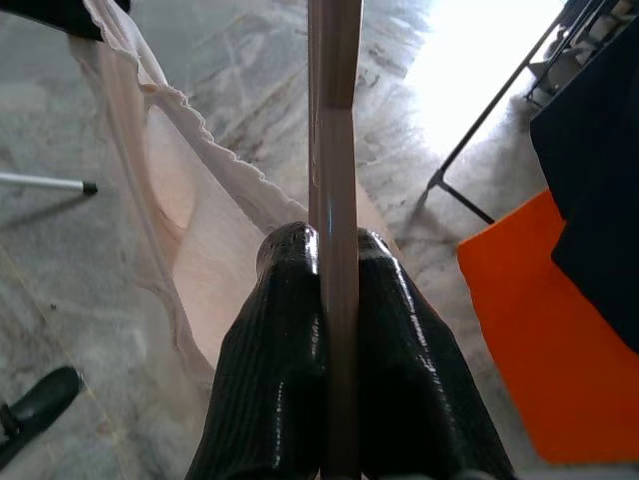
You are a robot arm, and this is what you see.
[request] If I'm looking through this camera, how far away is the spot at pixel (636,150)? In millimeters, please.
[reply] 459 mm
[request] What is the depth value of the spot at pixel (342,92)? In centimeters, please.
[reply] 6.9 cm
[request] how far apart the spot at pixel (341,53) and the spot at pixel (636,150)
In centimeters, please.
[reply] 53.6 cm
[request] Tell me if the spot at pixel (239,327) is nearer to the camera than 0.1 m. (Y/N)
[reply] Y
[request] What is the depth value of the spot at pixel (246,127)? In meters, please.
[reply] 1.118 m
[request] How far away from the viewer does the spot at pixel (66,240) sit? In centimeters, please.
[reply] 86.3 cm
